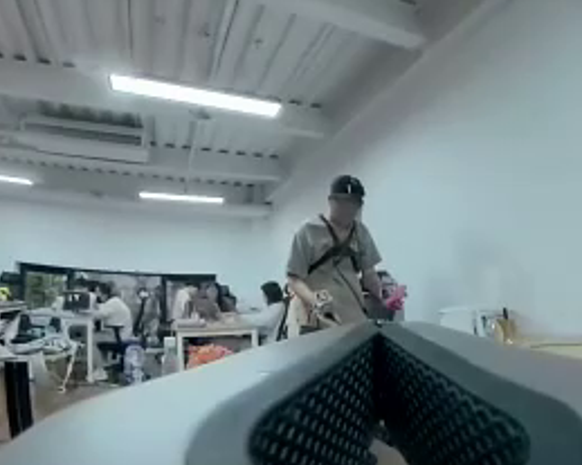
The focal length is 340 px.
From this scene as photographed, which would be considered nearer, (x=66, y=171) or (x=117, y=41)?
(x=117, y=41)

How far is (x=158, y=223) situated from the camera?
5.521 metres

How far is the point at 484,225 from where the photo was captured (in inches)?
70.15

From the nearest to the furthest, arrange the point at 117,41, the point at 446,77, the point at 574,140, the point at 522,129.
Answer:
the point at 574,140
the point at 522,129
the point at 446,77
the point at 117,41

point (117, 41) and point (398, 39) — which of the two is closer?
point (398, 39)

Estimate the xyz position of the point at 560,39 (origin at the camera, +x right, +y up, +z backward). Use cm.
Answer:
(135.5, 95.1, -116.7)

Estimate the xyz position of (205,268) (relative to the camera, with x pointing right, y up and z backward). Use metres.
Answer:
(-1.371, -0.591, -5.682)

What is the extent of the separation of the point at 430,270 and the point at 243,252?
3984 mm

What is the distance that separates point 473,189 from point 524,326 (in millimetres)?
859

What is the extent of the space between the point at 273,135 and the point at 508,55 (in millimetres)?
3460

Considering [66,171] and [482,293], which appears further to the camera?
[66,171]

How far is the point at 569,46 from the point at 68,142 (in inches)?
192.37

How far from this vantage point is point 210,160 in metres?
5.098

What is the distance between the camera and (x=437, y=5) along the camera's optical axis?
6.144 feet

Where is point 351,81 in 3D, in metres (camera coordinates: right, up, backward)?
(0.569, 1.507, -3.131)

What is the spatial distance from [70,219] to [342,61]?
4.744 metres

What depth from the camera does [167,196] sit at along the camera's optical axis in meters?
5.047

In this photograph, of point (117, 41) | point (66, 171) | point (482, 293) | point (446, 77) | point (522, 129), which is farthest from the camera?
point (66, 171)

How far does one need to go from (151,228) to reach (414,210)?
4.401 metres

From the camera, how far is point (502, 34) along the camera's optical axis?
151.6 cm

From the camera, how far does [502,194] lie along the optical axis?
164.4 cm

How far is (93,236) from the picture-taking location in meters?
5.249

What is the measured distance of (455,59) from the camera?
1.919 m
